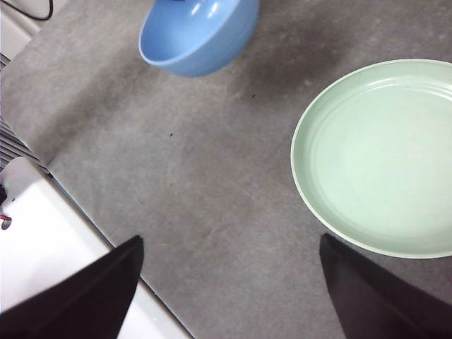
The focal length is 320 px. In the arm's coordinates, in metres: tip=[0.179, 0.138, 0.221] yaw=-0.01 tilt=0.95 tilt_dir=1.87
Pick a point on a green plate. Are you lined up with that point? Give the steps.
Green plate: at (381, 156)
Spot straight below the gripper: (317, 306)
Offset right in the picture ≈ 0.080 m
Offset up in the picture ≈ 0.135 m
Picture right, in the arm's axes = (cos(yaw), sin(yaw)) = (cos(-0.01), sin(-0.01)) = (1.000, -0.010)
Picture up, in the arm's axes = (-sin(yaw), cos(yaw)) = (0.010, 1.000)
Move = offset right × picture right + offset up × picture up = 0.080 × (1.000, -0.010) + 0.135 × (0.010, 1.000) = (0.081, 0.134) m
Goal = tip + move = (0.179, 0.138) + (0.081, 0.134) = (0.260, 0.272) m
Length of the move = √(0.081² + 0.134²) = 0.157 m
Lined up (within 0.02 m)? 0.157 ≥ 0.02, so no
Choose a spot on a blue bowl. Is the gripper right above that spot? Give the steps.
Blue bowl: at (198, 32)
Spot straight below the gripper: (317, 306)
Offset right in the picture ≈ -0.087 m
Offset up in the picture ≈ 0.290 m
Picture right, in the arm's axes = (cos(yaw), sin(yaw)) = (cos(-0.01), sin(-0.01)) = (1.000, -0.010)
Picture up, in the arm's axes = (-sin(yaw), cos(yaw)) = (0.010, 1.000)
Move = offset right × picture right + offset up × picture up = -0.087 × (1.000, -0.010) + 0.290 × (0.010, 1.000) = (-0.084, 0.291) m
Goal = tip + move = (0.179, 0.138) + (-0.084, 0.291) = (0.095, 0.429) m
Length of the move = √((-0.084)² + 0.291²) = 0.303 m
Lined up (within 0.02 m)? 0.303 ≥ 0.02, so no
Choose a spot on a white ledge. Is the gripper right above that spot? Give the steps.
White ledge: at (49, 262)
Spot straight below the gripper: (317, 306)
Offset right in the picture ≈ -0.331 m
Offset up in the picture ≈ 0.062 m
Picture right, in the arm's axes = (cos(yaw), sin(yaw)) = (cos(-0.01), sin(-0.01)) = (1.000, -0.010)
Picture up, in the arm's axes = (-sin(yaw), cos(yaw)) = (0.010, 1.000)
Move = offset right × picture right + offset up × picture up = -0.331 × (1.000, -0.010) + 0.062 × (0.010, 1.000) = (-0.330, 0.065) m
Goal = tip + move = (0.179, 0.138) + (-0.330, 0.065) = (-0.151, 0.203) m
Length of the move = √((-0.330)² + 0.065²) = 0.336 m
Lined up (within 0.02 m)? 0.336 ≥ 0.02, so no
